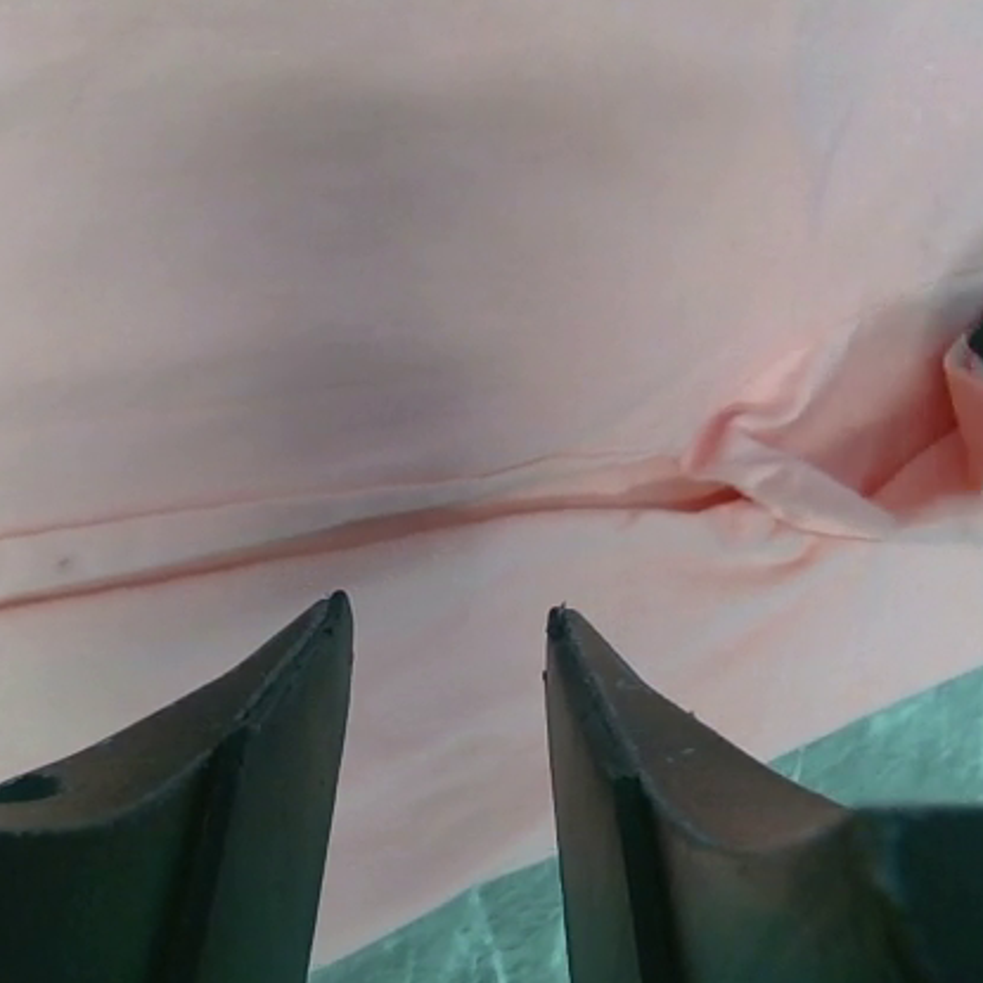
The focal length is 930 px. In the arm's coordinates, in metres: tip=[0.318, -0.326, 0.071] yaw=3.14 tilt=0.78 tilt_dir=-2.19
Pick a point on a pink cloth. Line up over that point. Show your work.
Pink cloth: at (470, 285)
Going straight down, the gripper lands at: (328, 538)
Offset right in the image ≈ 0.033 m
Offset up in the image ≈ 0.051 m
Image right, in the arm's axes = (cos(yaw), sin(yaw)) = (cos(3.14), sin(3.14)) = (-1.000, 0.002)
Image up, in the arm's axes = (-sin(yaw), cos(yaw)) = (-0.002, -1.000)
Move = offset right * image right + offset up * image up = 0.033 * (-1.000, 0.002) + 0.051 * (-0.002, -1.000) = (-0.033, -0.051) m
Goal = tip + move = (0.318, -0.326) + (-0.033, -0.051) = (0.285, -0.377) m
Length of the move = sqrt((-0.033)^2 + (-0.051)^2) = 0.061 m
Lined up before moving (within 0.02 m)? 0.061 >= 0.02, so no
